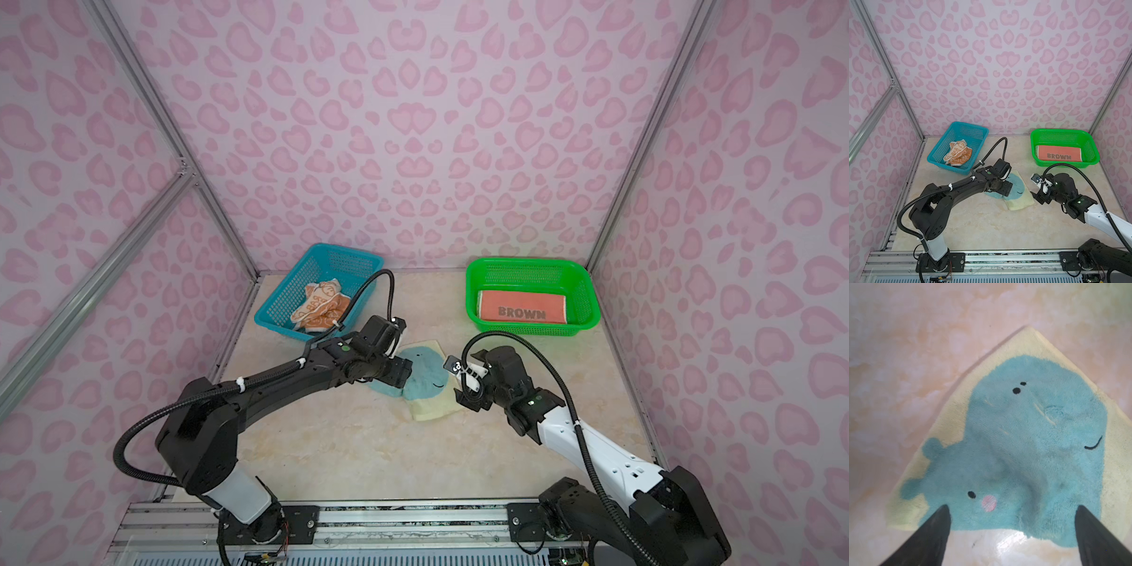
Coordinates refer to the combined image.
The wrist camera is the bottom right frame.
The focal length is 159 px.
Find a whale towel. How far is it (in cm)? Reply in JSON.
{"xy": [1035, 430], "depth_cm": 15.2}
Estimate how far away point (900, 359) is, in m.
0.187
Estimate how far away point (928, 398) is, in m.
0.185
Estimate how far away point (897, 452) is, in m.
0.179
